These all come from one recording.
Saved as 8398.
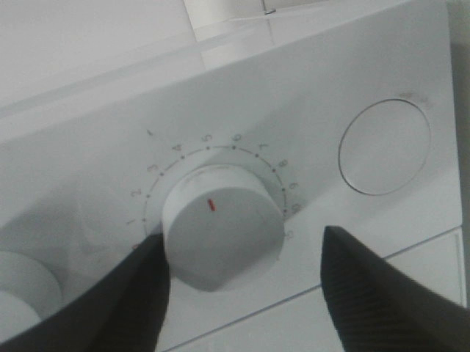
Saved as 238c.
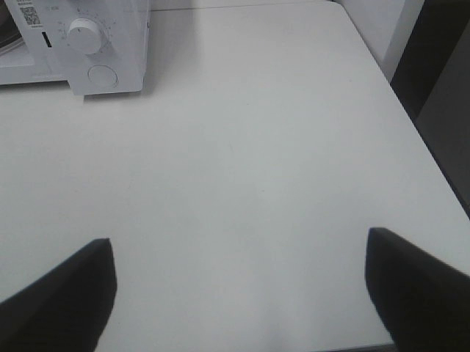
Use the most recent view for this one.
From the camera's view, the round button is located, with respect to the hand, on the left.
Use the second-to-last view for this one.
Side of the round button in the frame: right.
